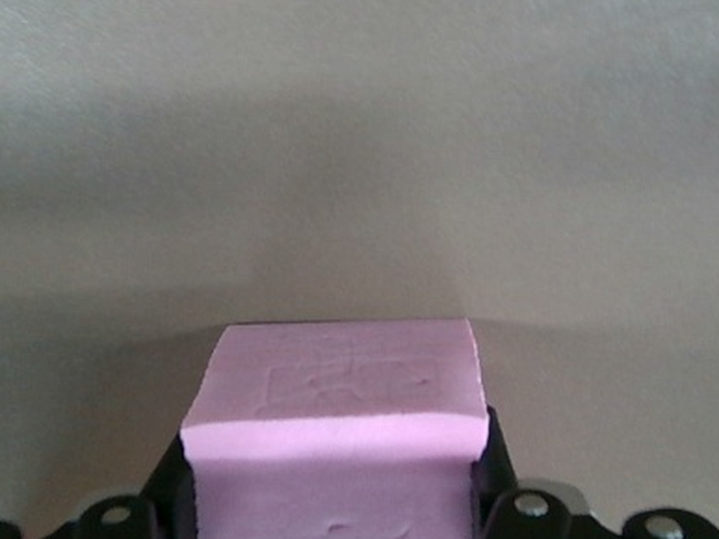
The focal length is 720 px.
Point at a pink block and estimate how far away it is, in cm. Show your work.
Pixel: (333, 435)
Edge pixels: (196, 471), (469, 471)
Size in the image = 469 - 196 = 273 px
Actual size ≈ 5.0 cm
Depth = focal length × actual size / size in the image = 720 × 5.0 / 273 = 13.2 cm
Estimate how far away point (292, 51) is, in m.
0.17
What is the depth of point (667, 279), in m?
0.18
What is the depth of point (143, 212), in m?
0.18
